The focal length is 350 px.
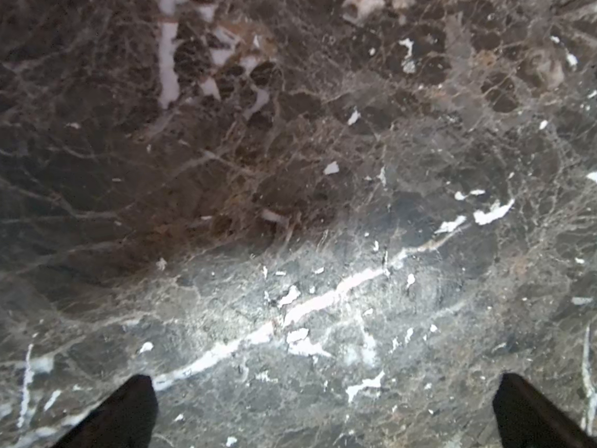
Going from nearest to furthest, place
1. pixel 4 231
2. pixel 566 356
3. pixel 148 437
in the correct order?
1. pixel 148 437
2. pixel 4 231
3. pixel 566 356

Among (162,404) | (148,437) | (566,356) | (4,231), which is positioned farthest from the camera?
(566,356)

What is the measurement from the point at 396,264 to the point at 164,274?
9.2 centimetres

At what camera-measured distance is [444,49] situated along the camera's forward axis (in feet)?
0.434

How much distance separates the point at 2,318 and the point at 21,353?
0.044 ft

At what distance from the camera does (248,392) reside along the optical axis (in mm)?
154

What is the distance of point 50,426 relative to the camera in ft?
0.467

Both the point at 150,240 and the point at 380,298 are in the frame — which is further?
the point at 380,298

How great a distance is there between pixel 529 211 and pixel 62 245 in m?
0.190

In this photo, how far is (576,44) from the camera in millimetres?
142

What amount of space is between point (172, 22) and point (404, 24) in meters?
0.083

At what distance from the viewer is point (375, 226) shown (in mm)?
146

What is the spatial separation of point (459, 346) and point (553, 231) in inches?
2.72

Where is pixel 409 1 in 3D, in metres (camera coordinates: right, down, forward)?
(0.042, -0.079, 0.126)

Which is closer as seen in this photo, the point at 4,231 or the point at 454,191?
the point at 4,231

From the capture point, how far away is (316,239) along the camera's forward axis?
0.142 meters

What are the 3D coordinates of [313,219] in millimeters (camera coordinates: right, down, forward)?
(6, -2, 140)

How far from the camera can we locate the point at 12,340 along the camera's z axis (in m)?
0.132

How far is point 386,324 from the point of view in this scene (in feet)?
0.519

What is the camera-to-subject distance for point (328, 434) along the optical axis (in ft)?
0.546

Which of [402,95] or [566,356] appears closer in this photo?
[402,95]

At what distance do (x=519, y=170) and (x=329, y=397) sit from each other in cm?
12.8

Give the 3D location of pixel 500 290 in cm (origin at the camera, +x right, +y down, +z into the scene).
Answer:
(9.7, 2.9, 16.5)
